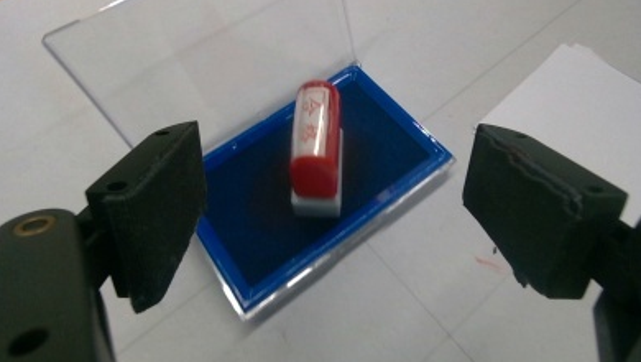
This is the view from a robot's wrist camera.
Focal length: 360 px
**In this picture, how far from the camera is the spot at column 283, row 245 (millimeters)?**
176 mm

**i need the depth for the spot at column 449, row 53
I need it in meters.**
0.244 m

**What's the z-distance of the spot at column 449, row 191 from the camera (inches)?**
7.9 in

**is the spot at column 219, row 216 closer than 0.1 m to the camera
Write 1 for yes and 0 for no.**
0

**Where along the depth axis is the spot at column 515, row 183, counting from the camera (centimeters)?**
8.6 cm

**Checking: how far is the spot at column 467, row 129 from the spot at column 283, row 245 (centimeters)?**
13.2 cm

